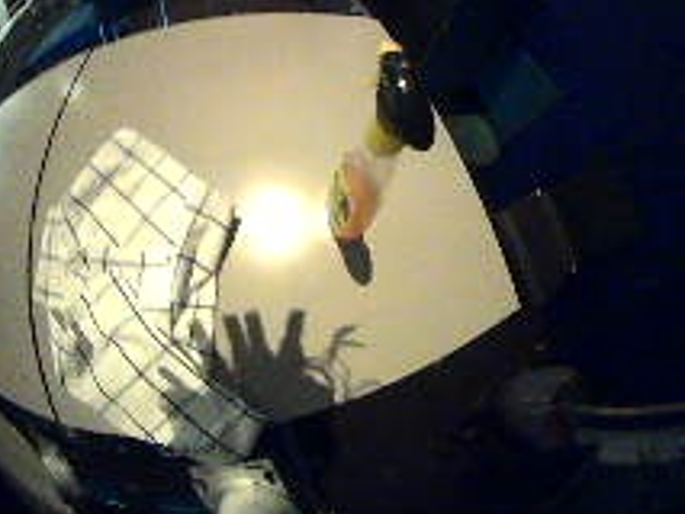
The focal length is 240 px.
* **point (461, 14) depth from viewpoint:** 550 mm
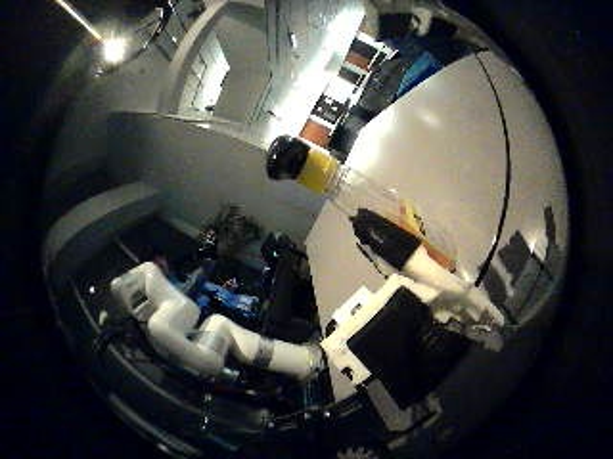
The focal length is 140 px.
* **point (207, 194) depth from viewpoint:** 1957 mm
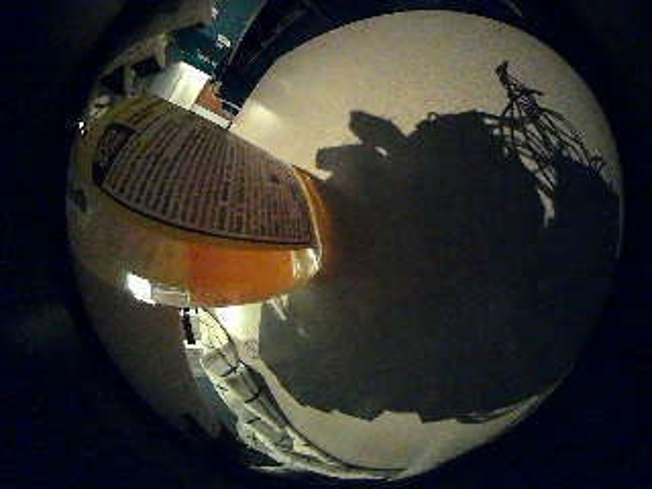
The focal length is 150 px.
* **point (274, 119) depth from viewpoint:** 158 mm
